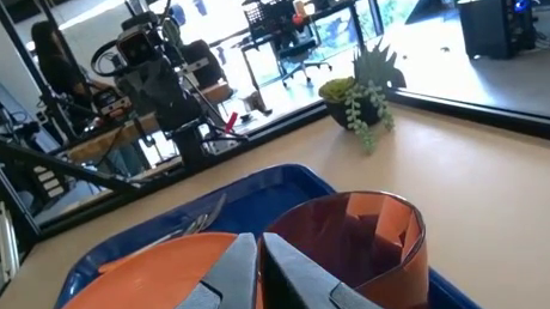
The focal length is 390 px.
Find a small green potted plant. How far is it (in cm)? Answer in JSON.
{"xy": [353, 96], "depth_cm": 63.1}
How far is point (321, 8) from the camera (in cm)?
439.7
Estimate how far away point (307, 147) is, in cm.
69.6
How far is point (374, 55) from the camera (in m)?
0.641
